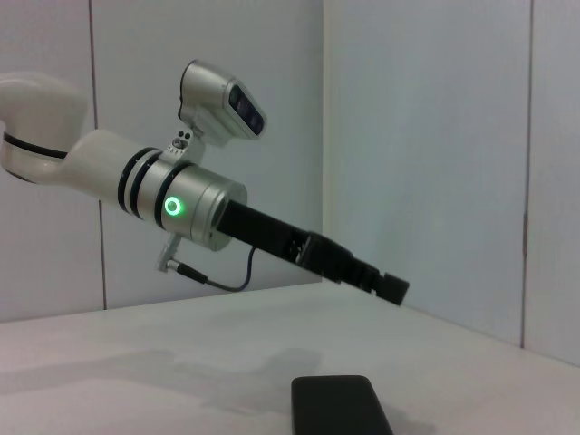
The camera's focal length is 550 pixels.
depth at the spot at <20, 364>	23.8 in.
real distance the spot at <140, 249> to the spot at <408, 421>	19.8 in.
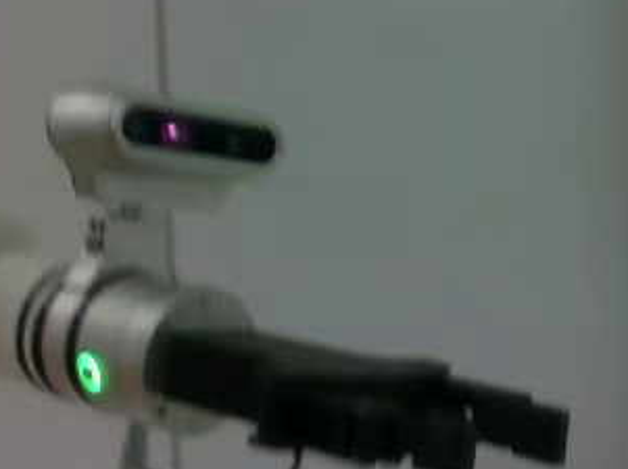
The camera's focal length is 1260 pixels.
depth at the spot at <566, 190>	37.9 in.
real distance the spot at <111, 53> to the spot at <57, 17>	1.6 in.
